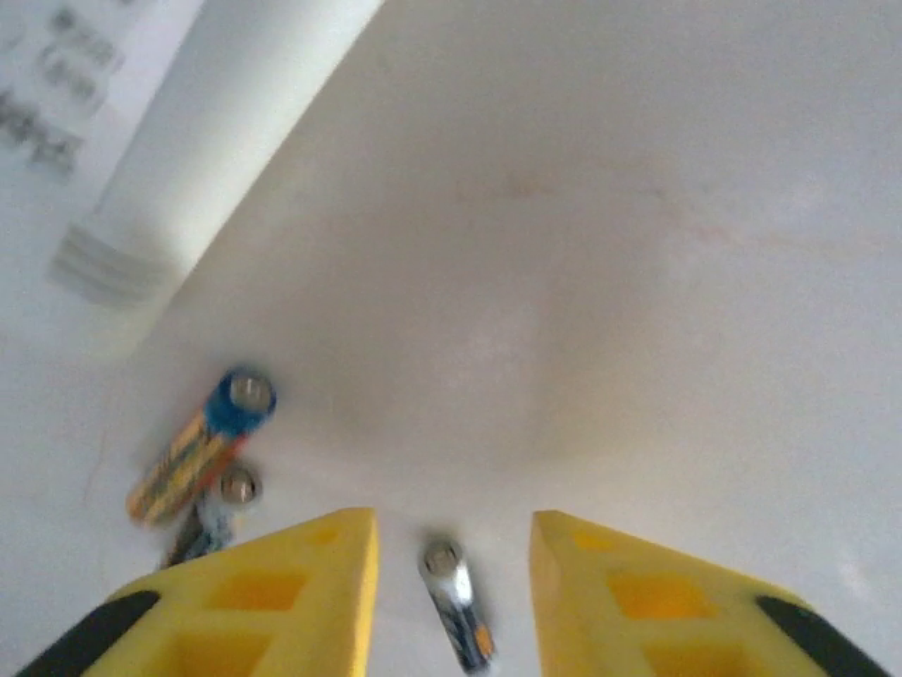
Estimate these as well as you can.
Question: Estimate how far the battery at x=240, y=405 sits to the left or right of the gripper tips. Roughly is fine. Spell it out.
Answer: left by three centimetres

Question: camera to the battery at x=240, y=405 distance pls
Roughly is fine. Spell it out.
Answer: nine centimetres

